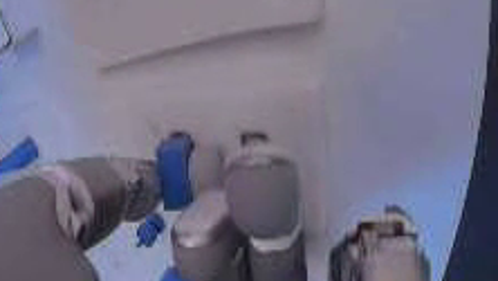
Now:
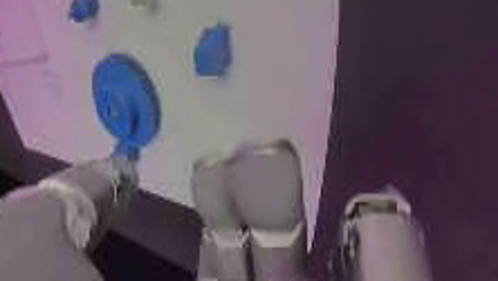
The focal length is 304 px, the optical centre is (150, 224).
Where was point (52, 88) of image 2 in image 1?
[112, 260]
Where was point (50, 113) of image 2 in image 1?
[109, 274]
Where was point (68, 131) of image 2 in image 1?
out of view
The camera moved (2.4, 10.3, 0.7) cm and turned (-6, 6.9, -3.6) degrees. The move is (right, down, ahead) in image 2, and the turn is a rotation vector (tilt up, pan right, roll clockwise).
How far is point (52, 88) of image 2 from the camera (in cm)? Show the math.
Same point in image 1: (112, 260)
Lens distortion: too large to triangulate
Depth ≈ 28.6 cm
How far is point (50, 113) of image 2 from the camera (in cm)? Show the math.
Same point in image 1: (109, 274)
Lens distortion: too large to triangulate
Depth ≈ 31.8 cm
